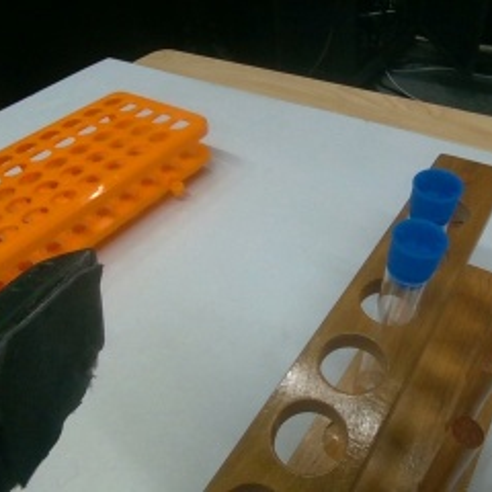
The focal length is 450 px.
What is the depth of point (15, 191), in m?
0.315
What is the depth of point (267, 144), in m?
0.417
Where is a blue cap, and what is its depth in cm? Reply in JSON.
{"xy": [421, 242], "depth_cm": 13.7}
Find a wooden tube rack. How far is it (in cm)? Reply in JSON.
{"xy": [376, 439], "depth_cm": 13.4}
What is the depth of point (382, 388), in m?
0.143
